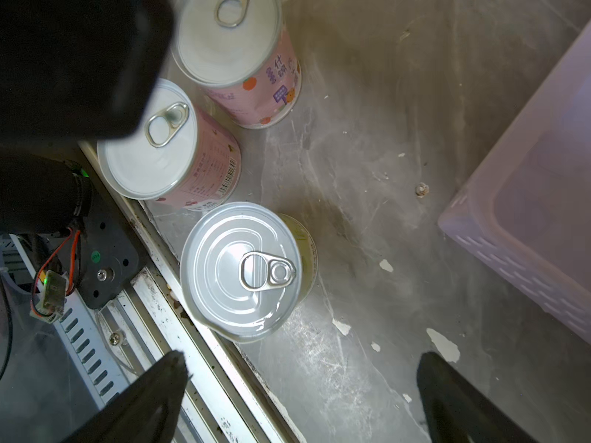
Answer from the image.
1. Using depth, how far is point column 550, row 202 from point column 248, row 274, in meters? Answer in JSON.
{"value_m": 0.202}
2. Point column 43, row 347 vs point column 248, row 274, which is nearer the lens? Answer in JSON.
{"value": "point column 248, row 274"}
3. What's the straight distance from point column 238, row 335 over to point column 345, row 426, in meters? Answer in JSON.
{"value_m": 0.115}
